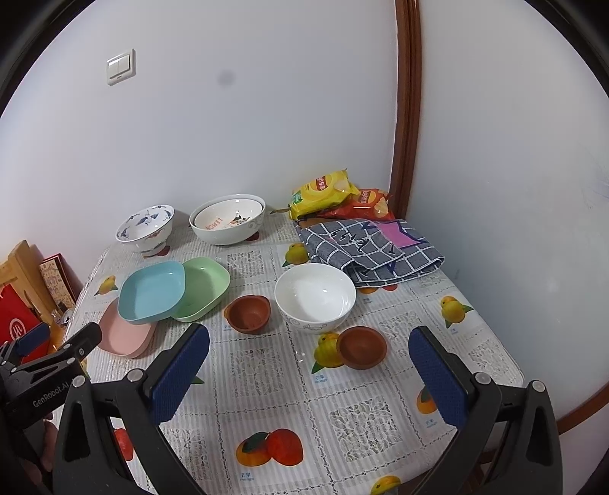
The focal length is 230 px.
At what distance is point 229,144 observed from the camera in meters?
0.56

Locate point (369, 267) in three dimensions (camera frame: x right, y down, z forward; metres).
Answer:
(0.113, 0.015, 0.431)

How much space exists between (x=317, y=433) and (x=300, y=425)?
0.98 inches

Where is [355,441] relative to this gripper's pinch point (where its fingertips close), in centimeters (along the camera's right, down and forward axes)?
(5.6, 19.0, 9.6)

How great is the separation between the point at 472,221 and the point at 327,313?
437 millimetres

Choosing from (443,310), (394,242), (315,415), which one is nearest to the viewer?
(315,415)

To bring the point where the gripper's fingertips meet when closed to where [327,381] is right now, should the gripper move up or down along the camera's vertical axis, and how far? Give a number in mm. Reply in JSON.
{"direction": "down", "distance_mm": 132}

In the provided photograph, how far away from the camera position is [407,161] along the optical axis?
66.0 cm

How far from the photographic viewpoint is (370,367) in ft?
0.94

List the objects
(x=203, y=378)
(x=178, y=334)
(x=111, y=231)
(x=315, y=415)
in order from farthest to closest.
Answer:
(x=111, y=231)
(x=178, y=334)
(x=203, y=378)
(x=315, y=415)

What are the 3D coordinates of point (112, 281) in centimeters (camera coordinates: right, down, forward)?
(-49.5, 5.6, 43.4)

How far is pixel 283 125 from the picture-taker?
1.850 feet

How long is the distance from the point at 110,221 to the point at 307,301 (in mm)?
679

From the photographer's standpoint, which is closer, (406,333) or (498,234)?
(406,333)

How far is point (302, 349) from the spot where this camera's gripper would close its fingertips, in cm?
23.2

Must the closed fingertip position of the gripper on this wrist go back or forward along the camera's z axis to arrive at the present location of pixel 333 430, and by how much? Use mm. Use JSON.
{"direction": "forward", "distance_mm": 110}

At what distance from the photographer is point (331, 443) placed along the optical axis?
0.22 m

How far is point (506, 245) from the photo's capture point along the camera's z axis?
0.39 m

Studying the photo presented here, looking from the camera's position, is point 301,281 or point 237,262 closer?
point 301,281

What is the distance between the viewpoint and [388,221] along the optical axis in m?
0.56

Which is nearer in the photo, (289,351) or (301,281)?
(289,351)

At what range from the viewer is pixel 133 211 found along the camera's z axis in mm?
560

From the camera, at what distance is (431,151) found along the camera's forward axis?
56.7 centimetres

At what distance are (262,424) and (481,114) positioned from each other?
72.3cm

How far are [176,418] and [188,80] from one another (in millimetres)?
715

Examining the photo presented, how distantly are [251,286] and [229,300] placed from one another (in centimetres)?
5.3

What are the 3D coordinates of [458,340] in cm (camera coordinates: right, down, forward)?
(25.7, 14.0, 32.8)
